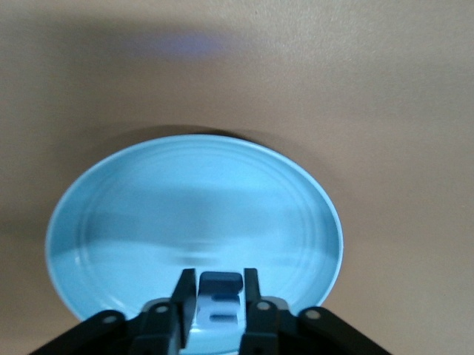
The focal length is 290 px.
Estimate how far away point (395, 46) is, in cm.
16.5
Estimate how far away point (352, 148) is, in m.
0.191
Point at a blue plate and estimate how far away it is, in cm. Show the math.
Location: (204, 203)
Endpoints: (48, 229), (339, 221)
Size in the image = sqrt((339 - 48)^2 + (229 - 221)^2) = 291 px
True size: about 17.8 cm
Distance = focal length * true size / size in the image = 290 * 17.8 / 291 = 17.7 cm
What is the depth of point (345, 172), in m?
0.199
